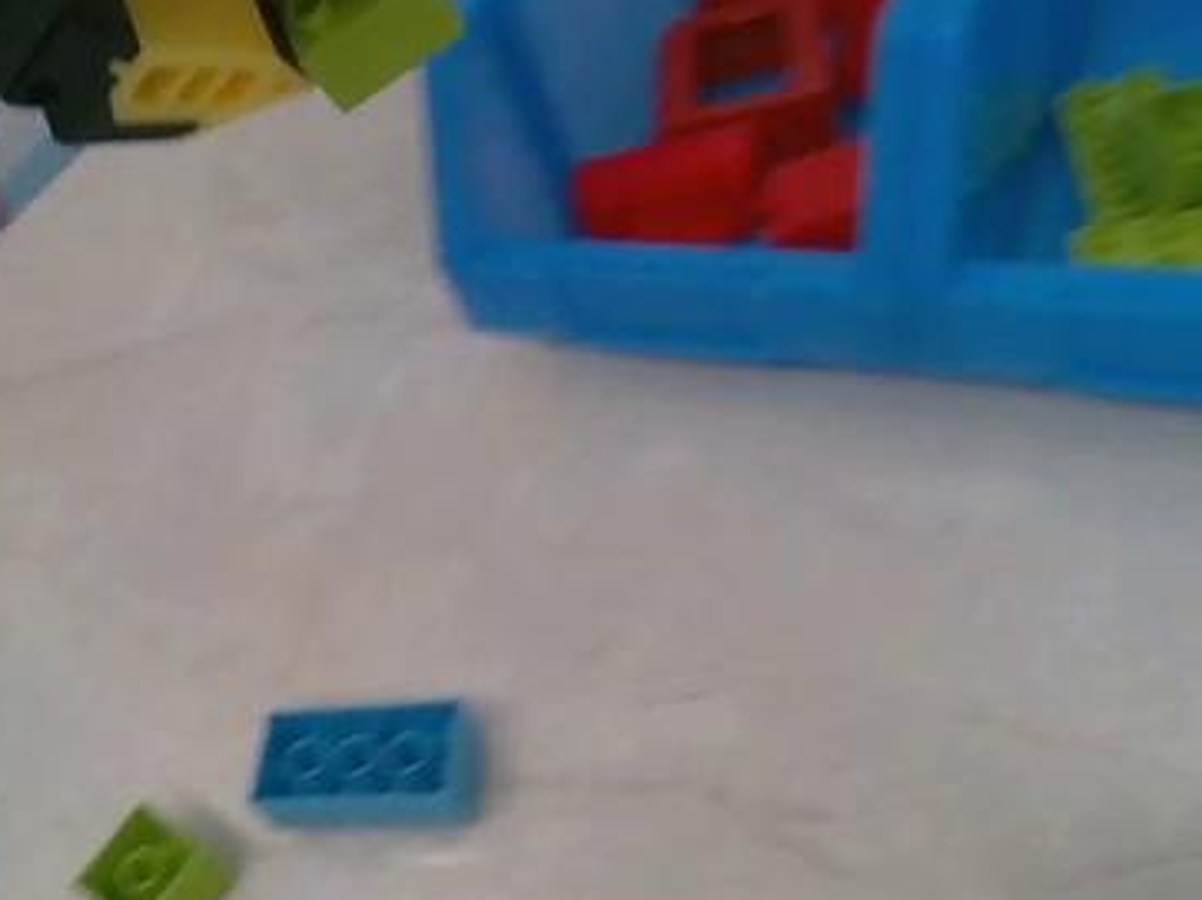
Question: Suppose two copies of the blue lego near (393, 765) slid sideways at the same speed in opposite directions. Which way, left or right, is the one that exits the photo first going?
Answer: left

Question: Which of the two gets the larger horizontal pixel coordinate, the lime green lego near (157, 875) or the blue lego near (393, 765)?
Answer: the blue lego

Question: For the lime green lego near (157, 875) to be deleted by the crop, which half of the frame should be trimmed off, left or right?
Answer: left

